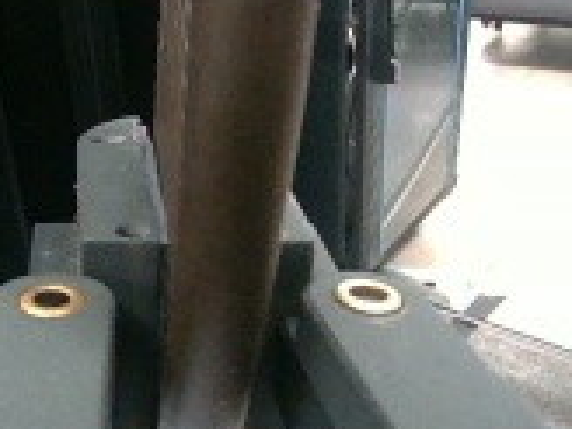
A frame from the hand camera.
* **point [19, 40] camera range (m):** 1.25
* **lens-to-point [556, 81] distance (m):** 3.20
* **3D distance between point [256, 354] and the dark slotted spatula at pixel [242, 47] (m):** 0.03
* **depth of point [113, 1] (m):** 1.27
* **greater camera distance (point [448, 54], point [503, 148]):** point [503, 148]
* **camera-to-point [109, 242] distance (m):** 0.08
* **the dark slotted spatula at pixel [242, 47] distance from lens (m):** 0.06
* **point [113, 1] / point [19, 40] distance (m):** 0.18
